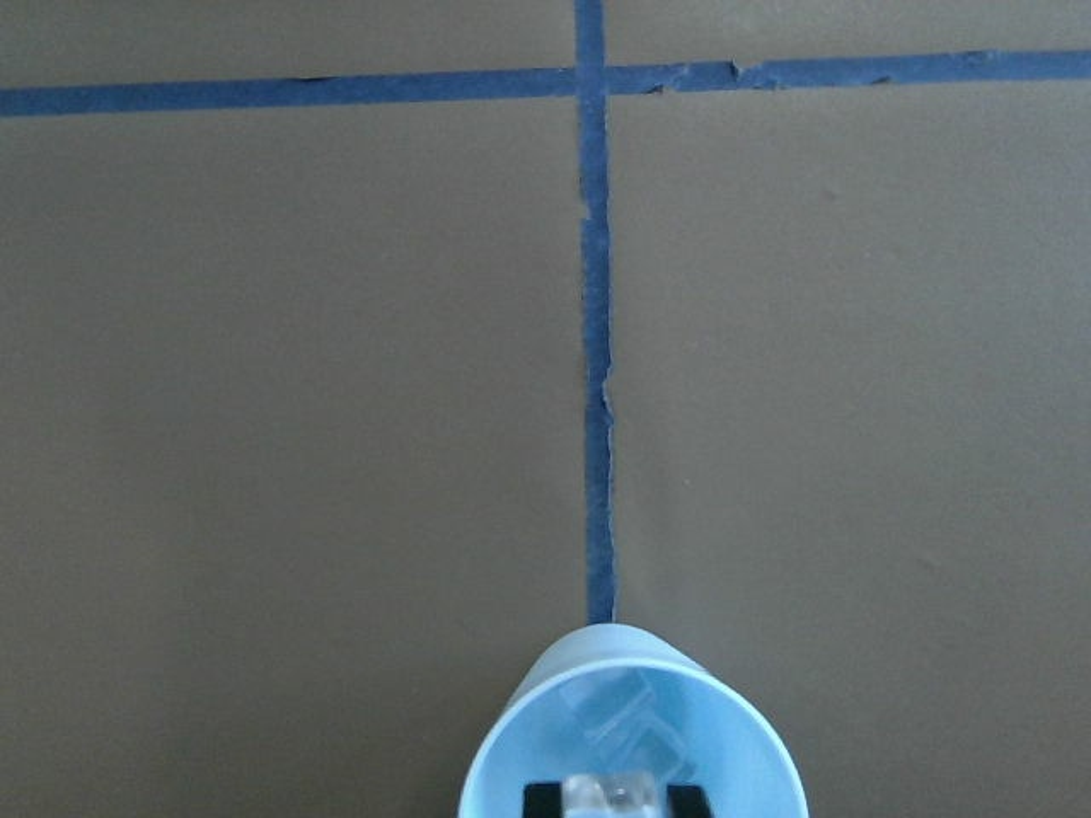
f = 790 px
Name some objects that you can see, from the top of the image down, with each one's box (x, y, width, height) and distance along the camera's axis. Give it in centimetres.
- blue tape: [574, 0, 43, 624]; 26.6 cm
- blue tape: [607, 51, 484, 44]; 26.3 cm
- blue tape: [0, 68, 574, 48]; 26.6 cm

